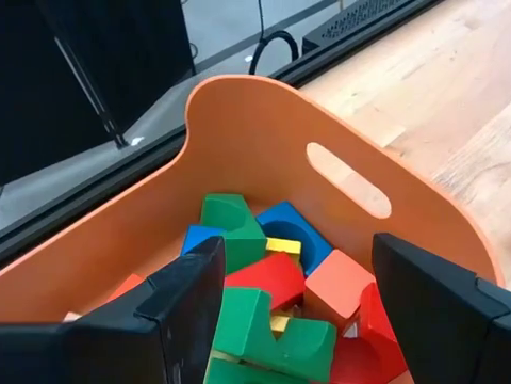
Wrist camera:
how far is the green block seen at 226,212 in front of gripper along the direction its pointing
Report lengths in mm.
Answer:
126 mm.
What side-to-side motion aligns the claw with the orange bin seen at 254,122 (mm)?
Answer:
Left: 16 mm.
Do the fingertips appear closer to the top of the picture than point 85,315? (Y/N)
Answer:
Y.
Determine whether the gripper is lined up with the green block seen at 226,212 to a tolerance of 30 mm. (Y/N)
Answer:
N.
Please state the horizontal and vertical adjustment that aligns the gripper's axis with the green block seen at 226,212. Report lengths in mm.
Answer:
Left: 37 mm, down: 38 mm.
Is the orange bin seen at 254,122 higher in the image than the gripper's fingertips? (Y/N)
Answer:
Y.
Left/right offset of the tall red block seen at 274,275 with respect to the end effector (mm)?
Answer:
Left: 4 mm.
